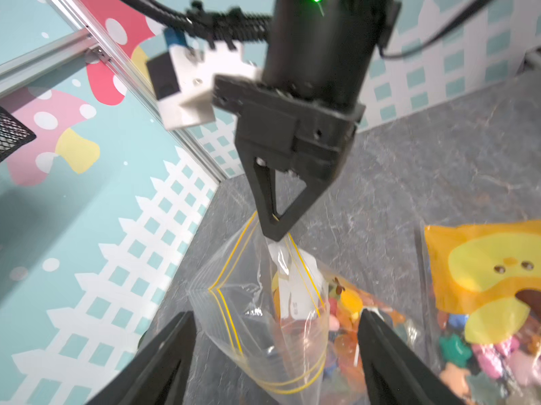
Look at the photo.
What's the distance from my viewpoint to point (524, 97)? A rough figure will do. Use a full sentence. The estimated depth of point (524, 97) from the camera is 32 centimeters.
How far is point (405, 125) from point (348, 207)? A rough figure will do. Use a full sentence. distance from point (405, 125) to point (348, 207) is roughly 20 centimeters
Depth estimate for point (405, 125), please. A rough figure will do. Use a full sentence. Looking through the camera, point (405, 125) is about 42 centimeters away.
From the camera, how far is point (143, 152)? A rough figure will do. Use a full sentence. The depth at point (143, 152) is 57 centimeters.
Depth of point (122, 234) from the viewer? A rough figure will do. Use a full sentence. The distance from the camera to point (122, 234) is 50 centimeters.
How far into the scene is point (86, 50), counting from the camera? A rough figure will do. Use a full sentence. Along the camera's viewing axis, point (86, 50) is 49 centimeters out.
